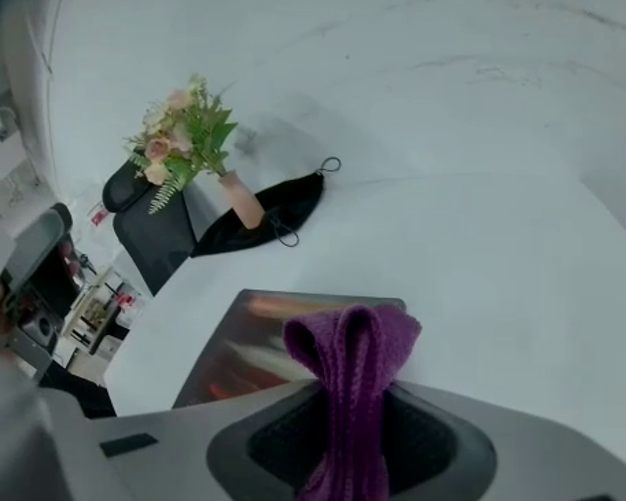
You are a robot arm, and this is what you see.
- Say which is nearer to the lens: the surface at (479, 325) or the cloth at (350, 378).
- Pretty sure it's the cloth at (350, 378).
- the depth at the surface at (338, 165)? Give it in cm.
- Around 45.9 cm.
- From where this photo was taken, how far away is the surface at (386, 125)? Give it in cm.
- Looks like 35.5 cm.
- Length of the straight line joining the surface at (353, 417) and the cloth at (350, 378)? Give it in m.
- Best guess: 0.019 m.
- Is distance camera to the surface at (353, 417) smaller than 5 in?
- yes
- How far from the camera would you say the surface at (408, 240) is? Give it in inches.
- I'd say 9.9 in.
